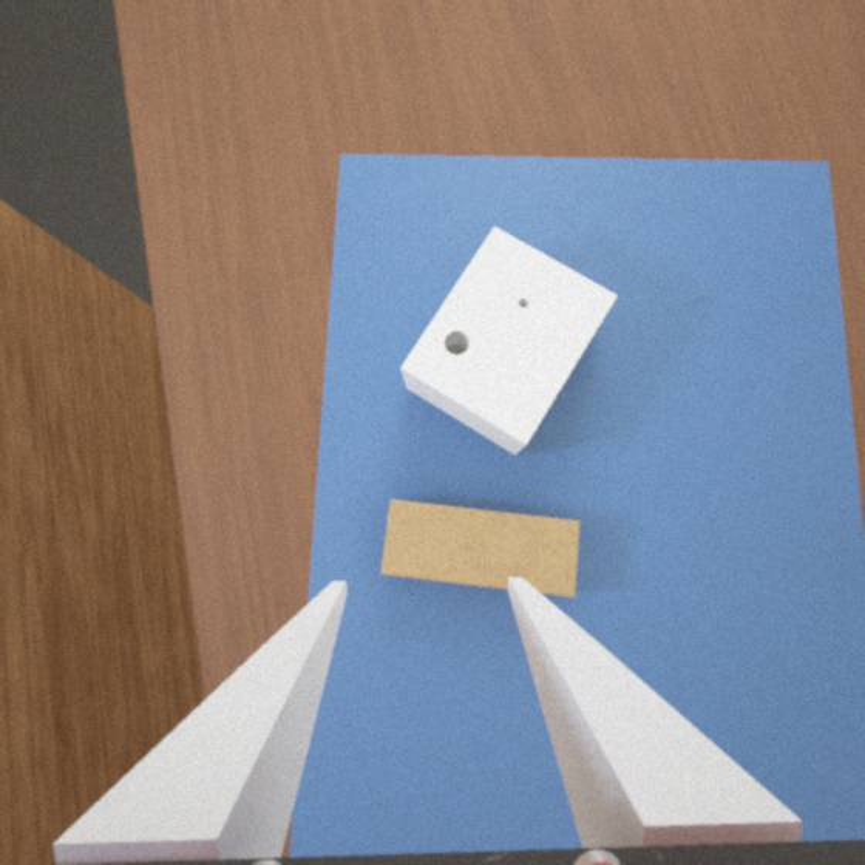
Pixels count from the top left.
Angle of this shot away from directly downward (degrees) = 9
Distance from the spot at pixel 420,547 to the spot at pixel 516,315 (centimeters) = 12
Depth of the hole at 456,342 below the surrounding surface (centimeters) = 2
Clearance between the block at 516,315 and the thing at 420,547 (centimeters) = 3
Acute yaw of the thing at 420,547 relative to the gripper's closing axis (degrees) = 8
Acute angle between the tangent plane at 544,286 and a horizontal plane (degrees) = 0
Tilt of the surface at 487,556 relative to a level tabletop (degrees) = 0
